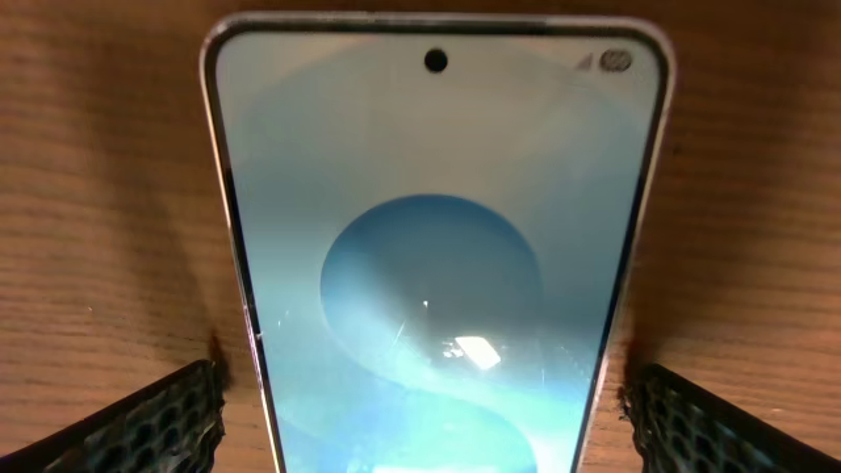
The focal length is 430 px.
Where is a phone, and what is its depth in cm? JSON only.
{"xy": [436, 142], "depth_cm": 6.9}
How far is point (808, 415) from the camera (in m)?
0.101
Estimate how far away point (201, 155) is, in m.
0.075
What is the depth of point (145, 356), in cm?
9.3
